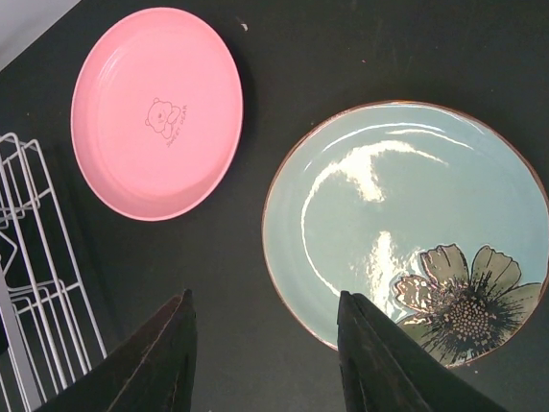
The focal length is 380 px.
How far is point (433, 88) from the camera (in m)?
0.281
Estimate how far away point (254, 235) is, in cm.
34.0
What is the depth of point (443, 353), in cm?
26.3
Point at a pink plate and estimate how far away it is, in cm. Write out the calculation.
Location: (156, 118)
Opposite edges: (156, 8), (156, 219)
Apparent span = 219 − 8 = 211 px
Real span ≈ 19.8 cm
Depth = focal length × real span ÷ apparent span = 380 × 19.8 ÷ 211 = 35.7 cm
